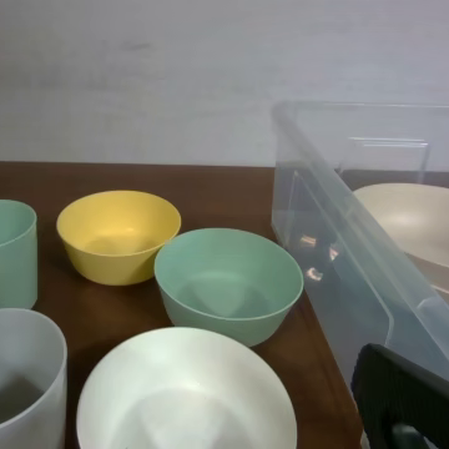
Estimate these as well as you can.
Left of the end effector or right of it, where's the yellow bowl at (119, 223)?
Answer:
That's left.
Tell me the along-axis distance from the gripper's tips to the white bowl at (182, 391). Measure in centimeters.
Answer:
About 12.6 cm, forward only.
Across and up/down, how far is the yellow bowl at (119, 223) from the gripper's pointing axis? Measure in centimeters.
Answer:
Move 5.2 cm to the left and 12.3 cm down.
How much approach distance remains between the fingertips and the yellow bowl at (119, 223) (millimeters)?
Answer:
Roughly 331 mm.
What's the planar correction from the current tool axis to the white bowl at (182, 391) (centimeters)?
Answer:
The alignment correction needed for the white bowl at (182, 391) in the tool frame is 1.2 cm to the right and 15.0 cm down.
